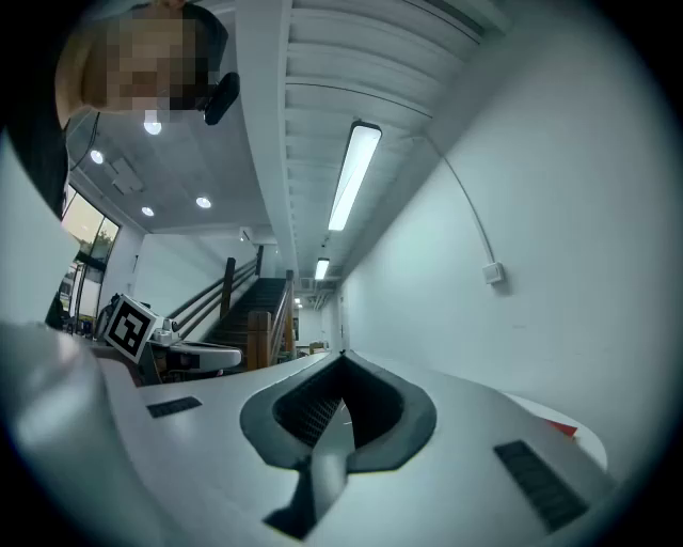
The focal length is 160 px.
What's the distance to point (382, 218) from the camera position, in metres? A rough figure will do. 1.88 metres
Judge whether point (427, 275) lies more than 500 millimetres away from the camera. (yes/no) yes
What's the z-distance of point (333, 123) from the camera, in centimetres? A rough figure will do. 99 centimetres
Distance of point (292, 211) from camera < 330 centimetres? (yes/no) yes
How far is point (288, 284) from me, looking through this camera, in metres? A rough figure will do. 3.04 metres
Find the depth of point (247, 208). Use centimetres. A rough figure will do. 424 centimetres
